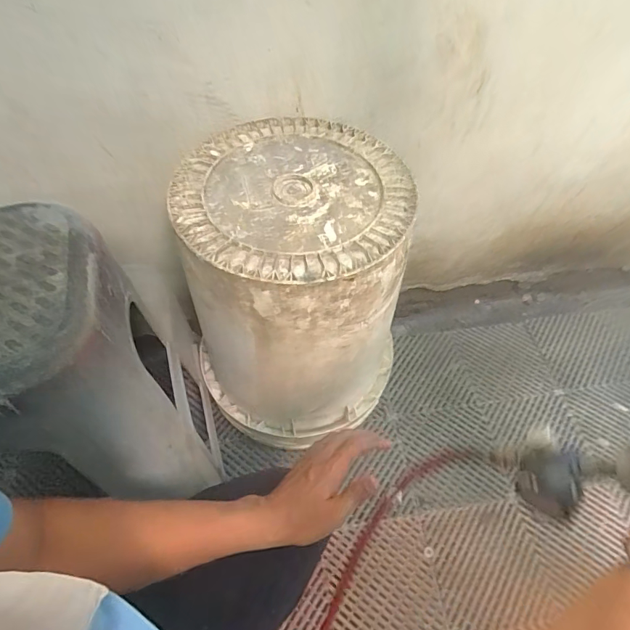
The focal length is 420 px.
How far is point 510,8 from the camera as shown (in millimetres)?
577

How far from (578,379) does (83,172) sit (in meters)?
1.110

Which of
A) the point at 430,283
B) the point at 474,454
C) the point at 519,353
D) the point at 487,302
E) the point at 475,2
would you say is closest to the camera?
the point at 475,2

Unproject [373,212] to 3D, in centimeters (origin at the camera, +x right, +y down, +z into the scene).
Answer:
(7.6, -13.3, 54.7)

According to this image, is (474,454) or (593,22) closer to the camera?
(593,22)

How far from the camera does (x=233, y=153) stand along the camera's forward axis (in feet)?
1.975

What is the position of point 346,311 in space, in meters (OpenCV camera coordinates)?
(0.040, -0.005, 0.531)

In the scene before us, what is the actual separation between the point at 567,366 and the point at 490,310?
34.3cm

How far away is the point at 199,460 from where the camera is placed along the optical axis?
0.601m

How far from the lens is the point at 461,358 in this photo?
1.021 metres

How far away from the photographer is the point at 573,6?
22.93 inches

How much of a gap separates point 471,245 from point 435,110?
0.419 metres

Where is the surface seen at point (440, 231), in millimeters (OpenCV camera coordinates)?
(290, -193, 973)

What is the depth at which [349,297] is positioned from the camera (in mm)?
512

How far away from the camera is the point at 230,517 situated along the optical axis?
1.494ft

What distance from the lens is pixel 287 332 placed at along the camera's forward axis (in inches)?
21.48

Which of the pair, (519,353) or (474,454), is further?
(519,353)

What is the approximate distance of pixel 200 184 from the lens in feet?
1.843

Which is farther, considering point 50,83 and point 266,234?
point 50,83

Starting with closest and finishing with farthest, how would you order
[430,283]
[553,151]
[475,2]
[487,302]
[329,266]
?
[329,266]
[475,2]
[553,151]
[430,283]
[487,302]

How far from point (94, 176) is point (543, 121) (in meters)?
0.760

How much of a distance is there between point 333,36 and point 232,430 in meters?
0.741

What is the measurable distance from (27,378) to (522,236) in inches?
41.89
